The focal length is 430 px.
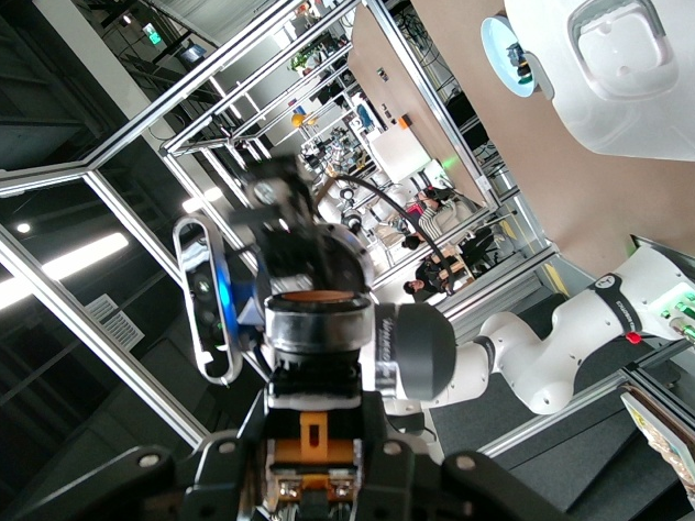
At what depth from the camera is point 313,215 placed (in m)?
0.262

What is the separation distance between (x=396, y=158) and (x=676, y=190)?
2.351 m

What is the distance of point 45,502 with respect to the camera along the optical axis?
96mm

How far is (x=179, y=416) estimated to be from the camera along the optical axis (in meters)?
1.045

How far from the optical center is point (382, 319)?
31.8 centimetres

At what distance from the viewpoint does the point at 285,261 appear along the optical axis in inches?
9.86

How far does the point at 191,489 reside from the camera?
0.095 m

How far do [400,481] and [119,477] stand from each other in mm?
69

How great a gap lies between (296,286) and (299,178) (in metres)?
0.065

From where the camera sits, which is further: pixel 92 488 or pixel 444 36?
pixel 444 36

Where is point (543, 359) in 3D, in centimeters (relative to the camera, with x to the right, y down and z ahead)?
(37.4, 19.0, 80.4)

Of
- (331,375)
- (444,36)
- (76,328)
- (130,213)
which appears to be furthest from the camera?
(130,213)

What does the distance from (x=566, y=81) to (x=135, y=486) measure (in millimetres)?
542

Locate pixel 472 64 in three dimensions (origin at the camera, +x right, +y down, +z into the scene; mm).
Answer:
(341, -537, 1154)

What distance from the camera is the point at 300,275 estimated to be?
9.87 inches

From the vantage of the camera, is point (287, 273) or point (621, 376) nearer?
point (287, 273)

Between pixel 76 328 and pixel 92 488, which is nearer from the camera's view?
pixel 92 488

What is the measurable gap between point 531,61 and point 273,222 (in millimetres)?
446

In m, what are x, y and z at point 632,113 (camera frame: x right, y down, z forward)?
(0.277, -0.142, 0.406)

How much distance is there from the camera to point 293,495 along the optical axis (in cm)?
12.1

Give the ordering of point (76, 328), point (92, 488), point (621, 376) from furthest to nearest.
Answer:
point (621, 376), point (76, 328), point (92, 488)

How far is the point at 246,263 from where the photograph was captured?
0.988 ft

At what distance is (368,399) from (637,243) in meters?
0.994
